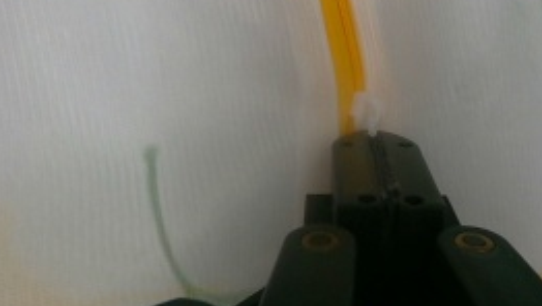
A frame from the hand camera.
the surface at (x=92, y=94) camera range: 109 millimetres
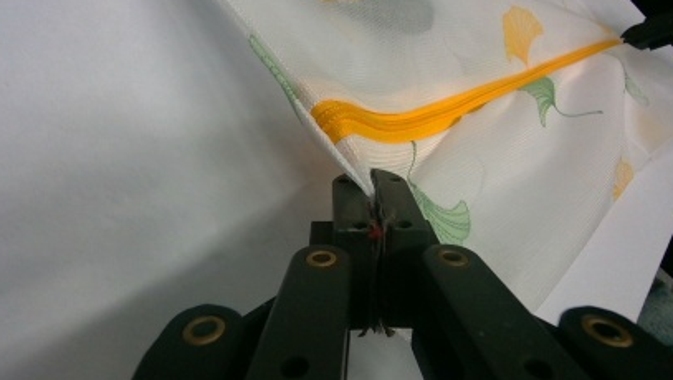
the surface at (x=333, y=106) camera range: 140 millimetres
